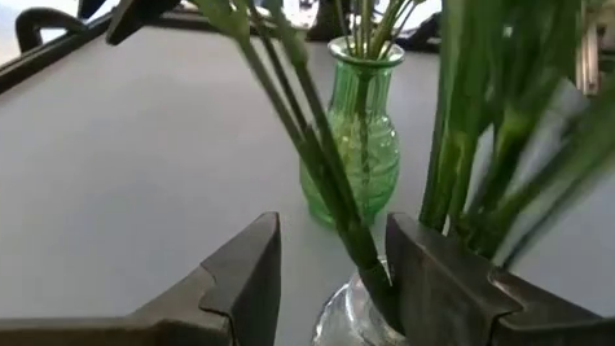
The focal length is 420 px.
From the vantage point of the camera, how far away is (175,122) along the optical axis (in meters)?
0.44

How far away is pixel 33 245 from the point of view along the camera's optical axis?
28.1 cm

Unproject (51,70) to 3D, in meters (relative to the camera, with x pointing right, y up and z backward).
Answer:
(-0.329, 0.131, -0.519)

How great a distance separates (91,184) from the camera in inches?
13.37

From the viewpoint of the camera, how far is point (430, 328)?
0.08 metres

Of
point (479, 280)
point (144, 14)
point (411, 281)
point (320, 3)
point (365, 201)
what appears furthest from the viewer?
point (320, 3)

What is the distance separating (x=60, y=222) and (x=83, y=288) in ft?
0.23

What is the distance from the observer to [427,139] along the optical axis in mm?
449

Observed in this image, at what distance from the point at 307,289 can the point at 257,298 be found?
20.6 cm

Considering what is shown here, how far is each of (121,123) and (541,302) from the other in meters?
0.43

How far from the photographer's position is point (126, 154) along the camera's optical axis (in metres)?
0.38

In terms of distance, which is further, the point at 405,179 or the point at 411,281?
the point at 405,179

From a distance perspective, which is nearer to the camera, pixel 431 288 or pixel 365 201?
pixel 431 288

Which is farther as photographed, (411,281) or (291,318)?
(291,318)

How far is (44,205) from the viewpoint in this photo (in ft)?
1.03

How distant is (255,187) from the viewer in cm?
35.7

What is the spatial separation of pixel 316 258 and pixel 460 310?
231 mm

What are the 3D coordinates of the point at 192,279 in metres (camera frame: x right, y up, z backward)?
(-0.019, -0.018, -0.070)

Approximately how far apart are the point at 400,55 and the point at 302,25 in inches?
17.87

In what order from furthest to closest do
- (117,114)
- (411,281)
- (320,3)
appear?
(320,3), (117,114), (411,281)

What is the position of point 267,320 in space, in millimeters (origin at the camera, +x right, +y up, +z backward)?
(-8, -30, -85)

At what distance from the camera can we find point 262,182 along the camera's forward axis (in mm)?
363

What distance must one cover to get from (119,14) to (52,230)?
197 millimetres
